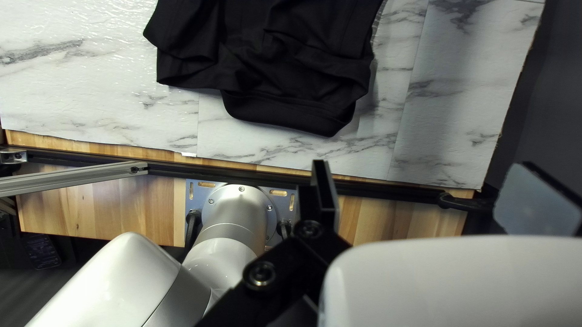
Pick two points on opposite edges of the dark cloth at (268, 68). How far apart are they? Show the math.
Real size ≈ 29.3 cm
Endpoints: (157, 68), (369, 68)
Size in the image = 369 − 157 = 212 px
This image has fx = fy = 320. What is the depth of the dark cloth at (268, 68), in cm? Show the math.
Depth = focal length × real size / size in the image = 320 × 29.3 / 212 = 44.2 cm
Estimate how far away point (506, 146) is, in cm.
51.3
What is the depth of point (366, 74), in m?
0.434
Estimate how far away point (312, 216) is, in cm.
11.3
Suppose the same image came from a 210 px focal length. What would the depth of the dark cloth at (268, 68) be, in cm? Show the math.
Depth = focal length × real size / size in the image = 210 × 29.3 / 212 = 29.0 cm
